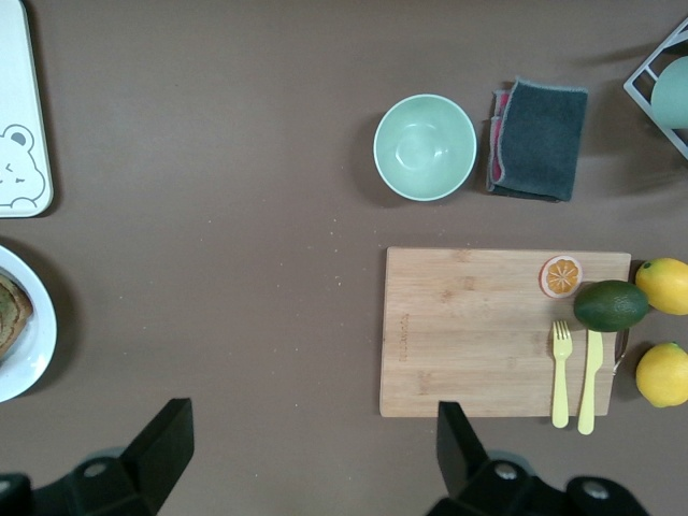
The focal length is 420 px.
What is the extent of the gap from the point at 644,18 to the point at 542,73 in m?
0.141

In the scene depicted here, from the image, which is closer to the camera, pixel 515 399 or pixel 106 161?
pixel 106 161

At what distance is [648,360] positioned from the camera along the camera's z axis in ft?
1.865

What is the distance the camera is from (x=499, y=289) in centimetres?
55.5

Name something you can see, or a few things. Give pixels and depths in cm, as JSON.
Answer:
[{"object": "green bowl", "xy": [425, 146], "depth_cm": 52.0}, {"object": "yellow fork", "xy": [561, 371], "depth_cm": 57.7}, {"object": "orange slice", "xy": [561, 275], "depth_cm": 55.2}, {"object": "avocado", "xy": [612, 306], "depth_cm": 50.9}, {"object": "dark folded cloth", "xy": [538, 139], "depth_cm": 51.9}]

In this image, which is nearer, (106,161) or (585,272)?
(106,161)

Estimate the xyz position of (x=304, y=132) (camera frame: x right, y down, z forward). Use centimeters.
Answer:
(-5.3, -16.0, 52.2)

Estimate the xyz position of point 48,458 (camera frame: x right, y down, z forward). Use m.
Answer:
(-0.422, 0.282, 0.584)

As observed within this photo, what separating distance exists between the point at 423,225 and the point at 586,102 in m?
0.255

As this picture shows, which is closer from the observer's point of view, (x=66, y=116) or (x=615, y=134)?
(x=66, y=116)

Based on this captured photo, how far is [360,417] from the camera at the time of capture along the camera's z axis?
59.3 centimetres

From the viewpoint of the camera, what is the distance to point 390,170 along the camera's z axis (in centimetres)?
51.4

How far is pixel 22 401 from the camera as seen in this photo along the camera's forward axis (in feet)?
1.865

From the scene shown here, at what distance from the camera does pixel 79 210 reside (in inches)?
20.71

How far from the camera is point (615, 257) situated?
556mm

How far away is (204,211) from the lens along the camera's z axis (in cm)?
53.3

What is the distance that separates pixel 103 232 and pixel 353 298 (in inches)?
13.18

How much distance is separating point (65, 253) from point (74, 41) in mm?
259
